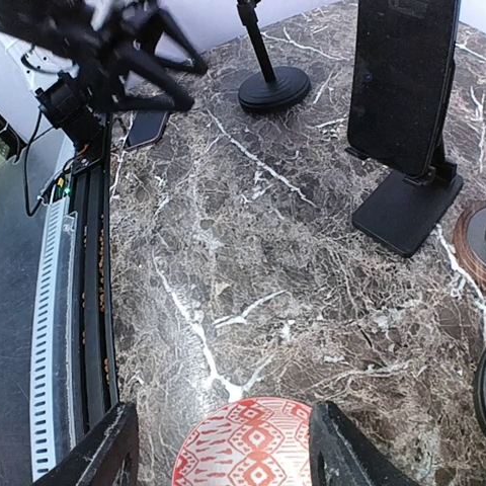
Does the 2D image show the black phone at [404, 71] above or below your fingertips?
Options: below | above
above
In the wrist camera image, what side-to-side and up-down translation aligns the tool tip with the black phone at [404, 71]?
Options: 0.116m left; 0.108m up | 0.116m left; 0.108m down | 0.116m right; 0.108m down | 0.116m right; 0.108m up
0.116m right; 0.108m up
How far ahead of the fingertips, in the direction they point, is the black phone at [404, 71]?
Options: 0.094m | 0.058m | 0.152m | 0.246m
0.152m
